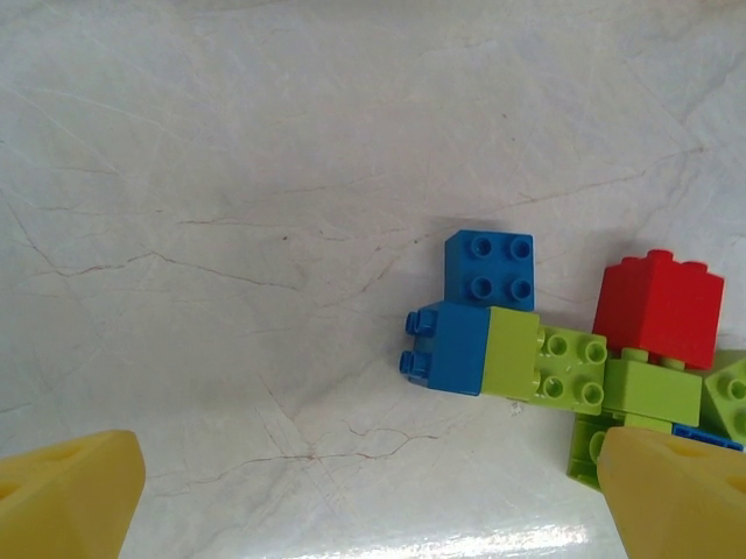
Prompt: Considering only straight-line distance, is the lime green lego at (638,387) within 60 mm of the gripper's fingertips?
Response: no

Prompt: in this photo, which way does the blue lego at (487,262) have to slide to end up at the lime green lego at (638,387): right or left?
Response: right

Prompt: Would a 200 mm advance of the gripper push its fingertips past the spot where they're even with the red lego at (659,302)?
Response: yes

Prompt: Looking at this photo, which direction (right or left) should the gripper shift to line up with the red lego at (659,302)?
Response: right

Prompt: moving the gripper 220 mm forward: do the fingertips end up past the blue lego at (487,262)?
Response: yes

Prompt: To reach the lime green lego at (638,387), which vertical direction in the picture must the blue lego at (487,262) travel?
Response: down

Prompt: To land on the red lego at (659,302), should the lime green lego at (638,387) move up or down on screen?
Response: up

